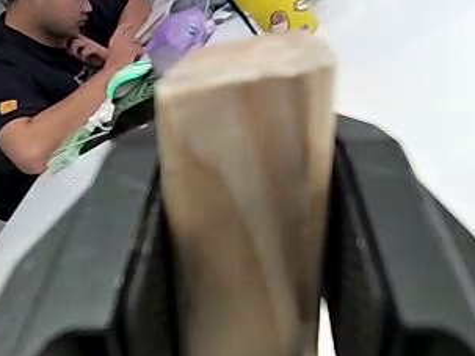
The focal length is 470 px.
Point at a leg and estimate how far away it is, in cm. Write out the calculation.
Location: (245, 228)
Opposite edges: (173, 247), (323, 247)
Span in pixels = 323 - 173 = 150 px
Actual span ~ 2.2 cm
Depth = focal length * actual span / span in pixels = 470 * 2.2 / 150 = 6.9 cm
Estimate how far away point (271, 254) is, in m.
0.068
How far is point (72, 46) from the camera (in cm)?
116.4
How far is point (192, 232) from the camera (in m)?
0.067
